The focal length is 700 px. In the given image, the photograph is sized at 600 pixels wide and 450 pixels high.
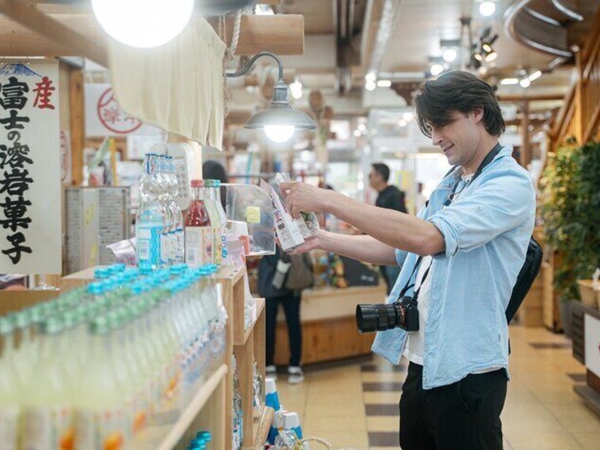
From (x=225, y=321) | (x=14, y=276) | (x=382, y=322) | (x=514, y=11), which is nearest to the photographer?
(x=225, y=321)

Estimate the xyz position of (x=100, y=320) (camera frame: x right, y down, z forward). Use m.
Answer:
(-0.33, 0.16, 1.18)

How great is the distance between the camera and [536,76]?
1037cm

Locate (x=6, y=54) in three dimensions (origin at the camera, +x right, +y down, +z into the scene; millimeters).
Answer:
(-1096, -638, 2629)

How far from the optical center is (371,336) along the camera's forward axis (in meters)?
6.91

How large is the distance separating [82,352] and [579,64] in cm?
792

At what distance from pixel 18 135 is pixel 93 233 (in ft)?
5.90

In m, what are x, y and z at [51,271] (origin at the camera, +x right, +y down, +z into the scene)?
(-0.99, 0.19, 2.81)

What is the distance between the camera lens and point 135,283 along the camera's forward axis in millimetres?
1599

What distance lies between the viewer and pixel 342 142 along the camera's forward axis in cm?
1991

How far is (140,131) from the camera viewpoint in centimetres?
612

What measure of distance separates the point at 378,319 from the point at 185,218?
74cm

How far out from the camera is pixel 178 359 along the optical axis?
1.47 m

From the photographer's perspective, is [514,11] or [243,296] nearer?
[243,296]

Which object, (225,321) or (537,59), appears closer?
(225,321)

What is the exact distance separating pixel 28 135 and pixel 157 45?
1560 millimetres

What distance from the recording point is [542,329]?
8549mm

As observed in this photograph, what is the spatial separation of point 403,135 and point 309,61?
3.22 metres

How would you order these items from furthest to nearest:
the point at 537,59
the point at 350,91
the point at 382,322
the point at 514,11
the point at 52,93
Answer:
the point at 350,91 > the point at 537,59 > the point at 514,11 > the point at 52,93 > the point at 382,322

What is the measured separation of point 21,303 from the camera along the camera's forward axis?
2.18 meters

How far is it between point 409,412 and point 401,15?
6.00m

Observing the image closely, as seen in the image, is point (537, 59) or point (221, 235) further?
point (537, 59)

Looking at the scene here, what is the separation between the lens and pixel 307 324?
21.6 feet
